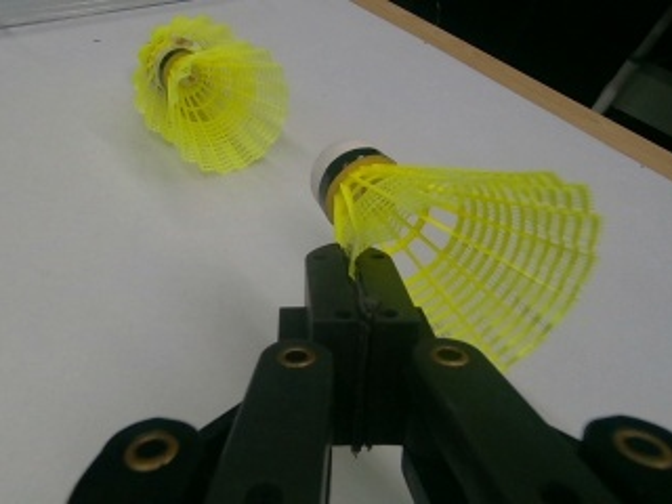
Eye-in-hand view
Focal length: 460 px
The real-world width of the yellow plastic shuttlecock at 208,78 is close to eight centimetres.
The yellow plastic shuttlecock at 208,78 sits twenty-five centimetres from the camera.
